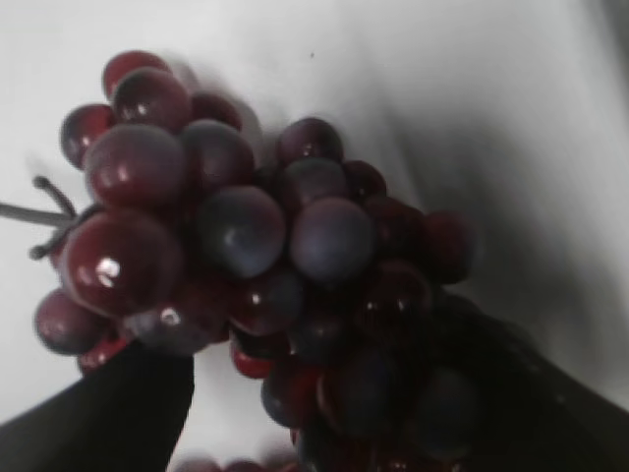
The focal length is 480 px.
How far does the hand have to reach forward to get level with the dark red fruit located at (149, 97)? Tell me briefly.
1.5 centimeters or so.
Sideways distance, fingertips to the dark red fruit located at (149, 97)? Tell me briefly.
Estimate: 4.1 centimeters to the left.
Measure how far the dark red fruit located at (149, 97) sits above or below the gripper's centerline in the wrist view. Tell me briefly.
Roughly 6.0 centimeters up.
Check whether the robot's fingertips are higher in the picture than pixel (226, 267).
No.
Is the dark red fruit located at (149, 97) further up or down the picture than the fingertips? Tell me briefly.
The dark red fruit located at (149, 97) is further up in the picture.
